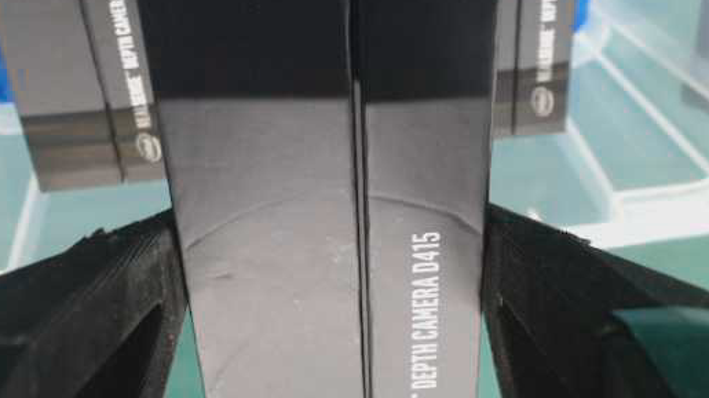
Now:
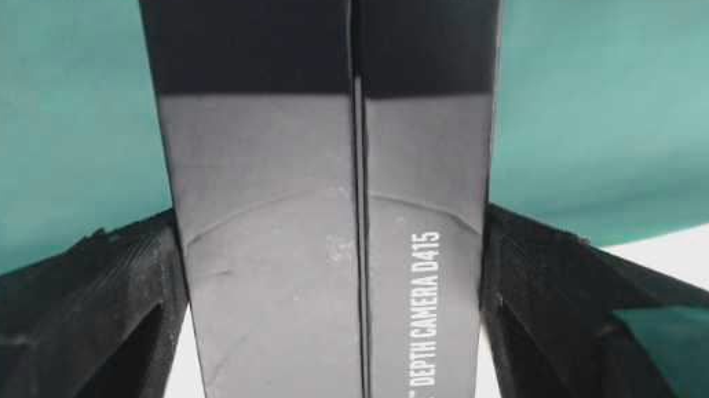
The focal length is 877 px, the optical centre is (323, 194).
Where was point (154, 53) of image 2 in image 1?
moved
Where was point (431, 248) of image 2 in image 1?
moved
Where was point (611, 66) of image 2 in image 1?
hidden
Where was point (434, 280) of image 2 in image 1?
moved
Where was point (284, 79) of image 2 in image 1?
moved
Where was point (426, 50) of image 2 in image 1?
moved
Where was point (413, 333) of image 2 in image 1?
moved
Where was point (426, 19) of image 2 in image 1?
moved
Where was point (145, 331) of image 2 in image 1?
on the gripper
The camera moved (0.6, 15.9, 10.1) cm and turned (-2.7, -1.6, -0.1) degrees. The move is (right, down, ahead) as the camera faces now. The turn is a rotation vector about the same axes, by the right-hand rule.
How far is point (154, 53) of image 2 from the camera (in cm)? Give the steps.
In image 1: it moved, so can't triangulate
Depth ≈ 14.3 cm
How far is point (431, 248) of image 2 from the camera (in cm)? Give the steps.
In image 1: it moved, so can't triangulate
Depth ≈ 16.1 cm
